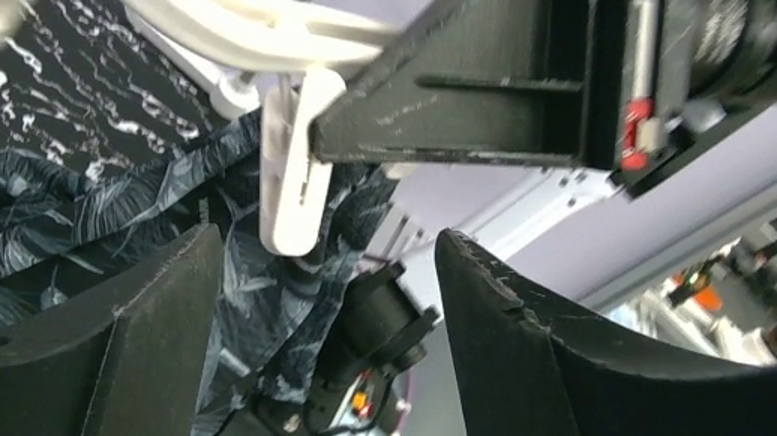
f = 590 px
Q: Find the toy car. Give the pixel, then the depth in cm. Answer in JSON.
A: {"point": null, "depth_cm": null}
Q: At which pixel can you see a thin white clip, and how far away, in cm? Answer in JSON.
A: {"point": [296, 167], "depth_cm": 17.1}
